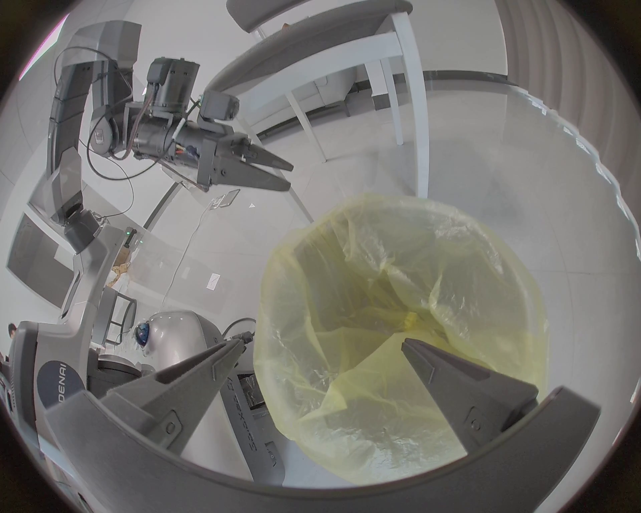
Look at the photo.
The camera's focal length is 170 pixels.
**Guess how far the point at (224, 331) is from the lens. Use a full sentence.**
Along the camera's viewing axis, the point at (224, 331) is 47.3 centimetres out.

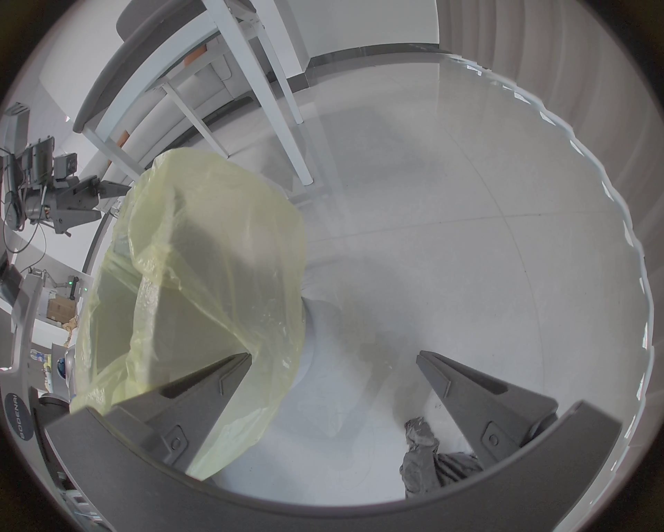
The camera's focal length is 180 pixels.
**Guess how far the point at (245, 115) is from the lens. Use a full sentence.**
Along the camera's viewing axis, the point at (245, 115) is 78.5 centimetres out.

